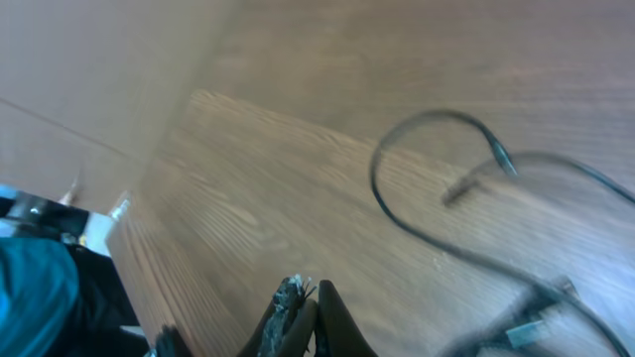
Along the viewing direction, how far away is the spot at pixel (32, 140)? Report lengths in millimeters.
631
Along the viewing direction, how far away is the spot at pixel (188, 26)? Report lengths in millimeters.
761
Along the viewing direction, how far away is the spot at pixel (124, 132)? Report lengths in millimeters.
738
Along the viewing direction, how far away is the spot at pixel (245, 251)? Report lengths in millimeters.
463
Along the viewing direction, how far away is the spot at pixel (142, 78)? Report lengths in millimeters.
730
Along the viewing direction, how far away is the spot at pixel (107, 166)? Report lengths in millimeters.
734
